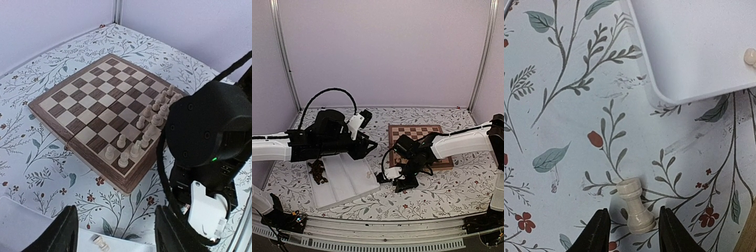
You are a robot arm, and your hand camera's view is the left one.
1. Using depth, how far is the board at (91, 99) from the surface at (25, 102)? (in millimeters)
It comes to 174 millimeters.
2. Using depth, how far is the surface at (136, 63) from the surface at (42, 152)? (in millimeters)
It comes to 370 millimeters.
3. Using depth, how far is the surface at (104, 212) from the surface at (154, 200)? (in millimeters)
It comes to 89 millimeters.
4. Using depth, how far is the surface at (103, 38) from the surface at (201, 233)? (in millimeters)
It comes to 648 millimeters.
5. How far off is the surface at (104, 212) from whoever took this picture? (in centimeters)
The depth is 27.3 centimeters.
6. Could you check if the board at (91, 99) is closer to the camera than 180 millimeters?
no
